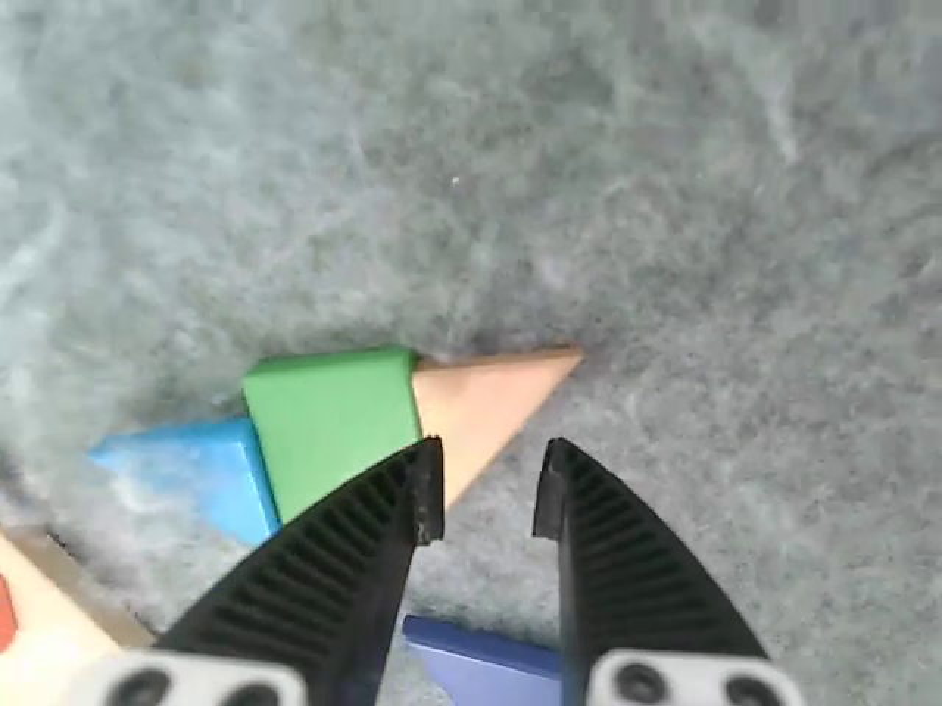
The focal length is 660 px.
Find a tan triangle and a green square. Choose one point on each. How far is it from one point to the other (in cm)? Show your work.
Tan triangle: at (493, 394), depth ≈ 13.5 cm
Green square: at (331, 427), depth ≈ 14.0 cm
Gap in the image plane ≈ 3.5 cm
Depth gap = 14.0 - 13.5 = 0.5 cm
Distance = sqrt(gap in the image plane^2 + depth gap^2) = sqrt(3.5^2 + 0.5^2) = 3.5 cm
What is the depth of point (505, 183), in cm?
12.7
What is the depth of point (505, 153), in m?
0.125
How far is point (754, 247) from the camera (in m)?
0.127
